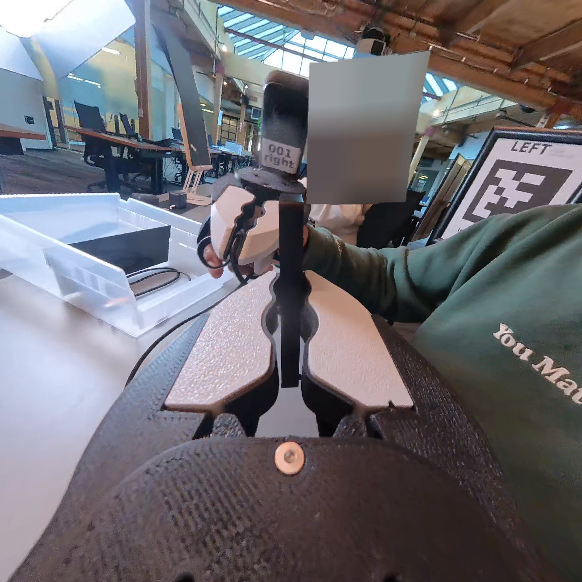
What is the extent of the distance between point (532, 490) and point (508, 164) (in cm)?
70.6

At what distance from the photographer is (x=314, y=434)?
255mm

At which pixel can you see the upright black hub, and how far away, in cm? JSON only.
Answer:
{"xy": [289, 283], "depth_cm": 12.0}

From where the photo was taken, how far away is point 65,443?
0.652 ft

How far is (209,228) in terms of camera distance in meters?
0.206

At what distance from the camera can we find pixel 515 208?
58.5 cm

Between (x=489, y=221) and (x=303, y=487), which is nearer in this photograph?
(x=303, y=487)

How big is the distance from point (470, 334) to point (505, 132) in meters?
0.618

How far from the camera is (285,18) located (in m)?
3.902

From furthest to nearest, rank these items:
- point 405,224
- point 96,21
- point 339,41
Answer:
point 339,41
point 405,224
point 96,21

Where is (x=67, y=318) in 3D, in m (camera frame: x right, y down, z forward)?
(-0.288, 0.035, 0.314)

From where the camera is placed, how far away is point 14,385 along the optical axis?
0.228m

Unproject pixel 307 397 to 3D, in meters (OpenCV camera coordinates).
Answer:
(0.005, 0.033, 0.074)

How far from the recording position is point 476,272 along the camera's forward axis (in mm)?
319

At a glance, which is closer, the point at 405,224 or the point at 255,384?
the point at 255,384

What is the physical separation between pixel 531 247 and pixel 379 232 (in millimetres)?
867

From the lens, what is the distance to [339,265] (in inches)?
14.07

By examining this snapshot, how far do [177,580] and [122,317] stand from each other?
32.9 centimetres
